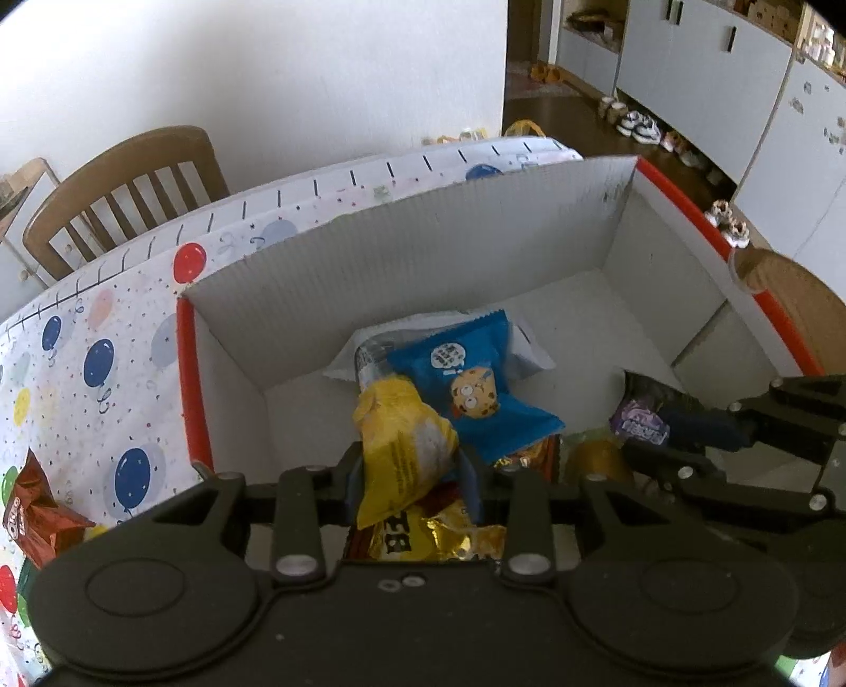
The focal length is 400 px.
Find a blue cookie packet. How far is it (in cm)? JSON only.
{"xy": [470, 381], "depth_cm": 17.6}
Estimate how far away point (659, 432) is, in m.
0.165
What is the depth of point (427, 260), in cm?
20.6
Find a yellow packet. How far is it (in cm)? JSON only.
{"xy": [403, 443], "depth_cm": 13.1}
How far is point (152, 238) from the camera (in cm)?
33.4
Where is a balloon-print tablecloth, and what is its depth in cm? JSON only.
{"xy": [116, 328], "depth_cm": 28.3}
